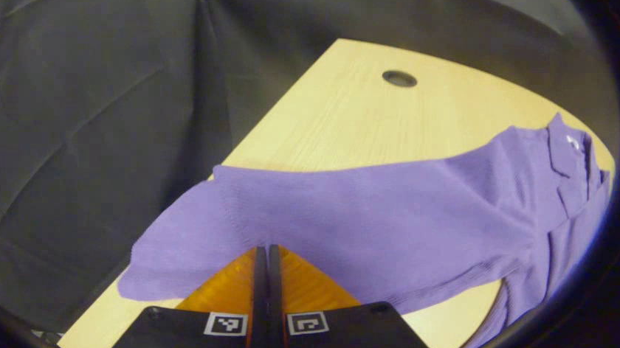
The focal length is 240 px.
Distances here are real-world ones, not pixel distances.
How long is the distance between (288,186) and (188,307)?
0.14m

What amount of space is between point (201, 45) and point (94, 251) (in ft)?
2.98

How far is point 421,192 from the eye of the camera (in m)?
0.20

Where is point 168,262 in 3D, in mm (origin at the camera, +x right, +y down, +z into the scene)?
(-96, 77, 137)

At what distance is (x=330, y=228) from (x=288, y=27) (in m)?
0.57

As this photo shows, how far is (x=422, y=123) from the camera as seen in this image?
27.4cm

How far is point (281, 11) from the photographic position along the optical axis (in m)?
0.46

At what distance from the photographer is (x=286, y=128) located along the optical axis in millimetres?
260

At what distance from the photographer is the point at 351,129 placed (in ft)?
0.87

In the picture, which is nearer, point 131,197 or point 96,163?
point 96,163

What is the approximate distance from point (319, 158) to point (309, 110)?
90 millimetres

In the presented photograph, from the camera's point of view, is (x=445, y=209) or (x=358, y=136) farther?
(x=358, y=136)

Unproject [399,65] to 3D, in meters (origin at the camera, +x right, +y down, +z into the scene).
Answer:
(0.177, -0.217, 0.376)

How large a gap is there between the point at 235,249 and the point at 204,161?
2.788ft

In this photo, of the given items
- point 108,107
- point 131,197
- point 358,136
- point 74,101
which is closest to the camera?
point 358,136

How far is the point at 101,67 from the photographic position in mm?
359

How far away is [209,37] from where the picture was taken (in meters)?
0.60

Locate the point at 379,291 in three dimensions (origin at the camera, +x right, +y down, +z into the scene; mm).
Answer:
(49, 89, 135)

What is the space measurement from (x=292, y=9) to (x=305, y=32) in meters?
0.08

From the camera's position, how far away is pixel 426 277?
0.14 m

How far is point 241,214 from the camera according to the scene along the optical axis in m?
0.17

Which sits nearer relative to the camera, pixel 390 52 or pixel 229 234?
pixel 229 234

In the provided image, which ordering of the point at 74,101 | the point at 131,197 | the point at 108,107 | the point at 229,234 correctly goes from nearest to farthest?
the point at 229,234 → the point at 74,101 → the point at 108,107 → the point at 131,197
